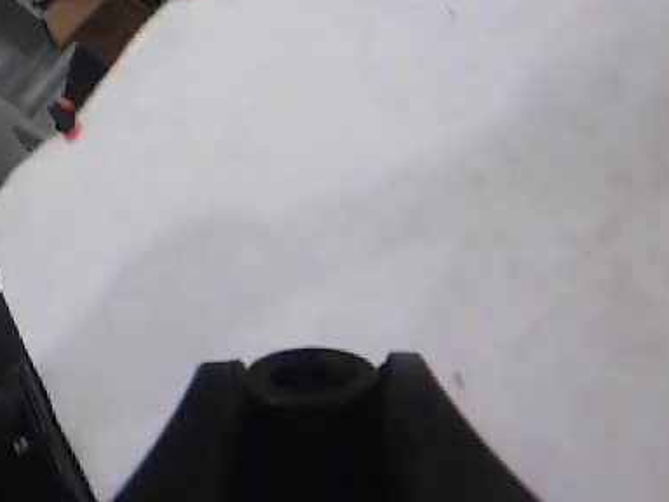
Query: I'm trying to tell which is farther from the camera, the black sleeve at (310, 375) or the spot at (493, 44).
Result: The spot at (493, 44).
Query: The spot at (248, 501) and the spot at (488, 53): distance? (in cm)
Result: ~29.0cm.
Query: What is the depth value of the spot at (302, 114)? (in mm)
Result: ~429mm.
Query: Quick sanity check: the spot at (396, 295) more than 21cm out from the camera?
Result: Yes.
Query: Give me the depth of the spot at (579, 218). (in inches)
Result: ~11.9in.
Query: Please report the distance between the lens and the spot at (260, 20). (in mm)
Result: ~492mm.
